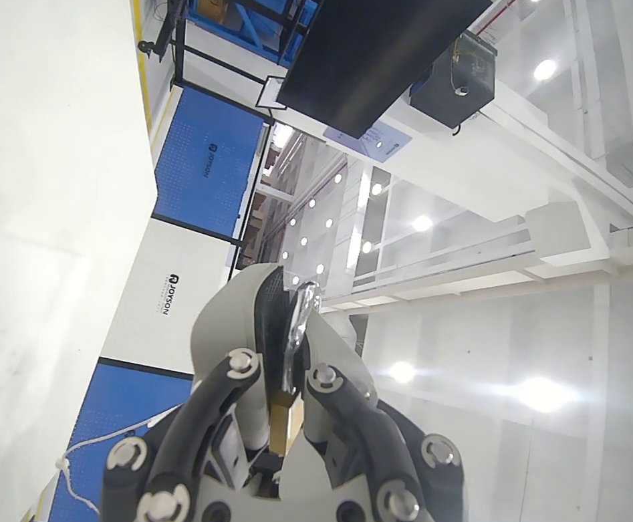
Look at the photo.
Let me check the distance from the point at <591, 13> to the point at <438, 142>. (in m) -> 6.090 m
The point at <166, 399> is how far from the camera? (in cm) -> 274.5 cm
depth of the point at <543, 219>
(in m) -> 4.685 m
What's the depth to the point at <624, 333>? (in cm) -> 483.4 cm
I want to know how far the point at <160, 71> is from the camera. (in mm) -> 2871 mm
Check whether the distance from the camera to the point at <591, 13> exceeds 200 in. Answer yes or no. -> yes
